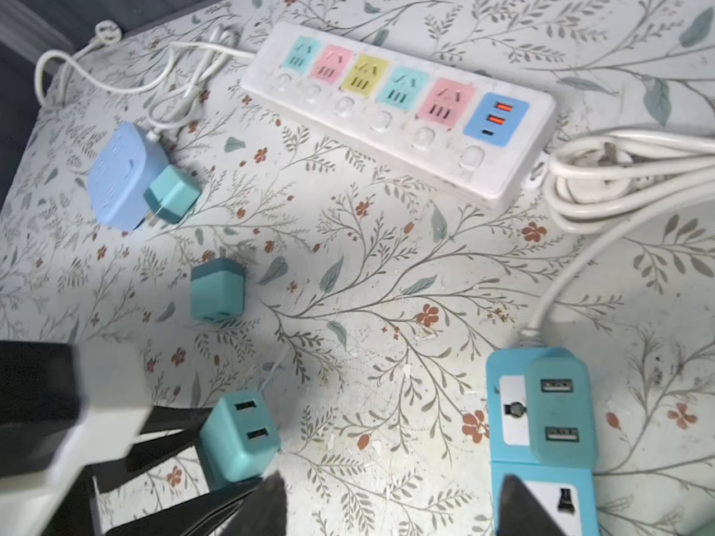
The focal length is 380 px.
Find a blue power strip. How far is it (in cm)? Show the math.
Pixel: (558, 483)
Opposite edges: (491, 466), (595, 460)
Apparent size = √((595 - 491)² + (466 - 460)²) = 104 px
Physical size ≈ 5.1 cm
Depth = focal length × physical size / apparent size = 380 × 5.1 / 104 = 18.6 cm
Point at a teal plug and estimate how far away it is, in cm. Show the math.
Pixel: (172, 193)
Opposite edges: (154, 214), (187, 177)
Apparent size = √((187 - 154)² + (214 - 177)²) = 50 px
Physical size ≈ 4.8 cm
Depth = focal length × physical size / apparent size = 380 × 4.8 / 50 = 36.5 cm
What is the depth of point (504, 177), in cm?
24.2
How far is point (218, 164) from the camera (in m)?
0.406
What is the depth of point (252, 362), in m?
0.317
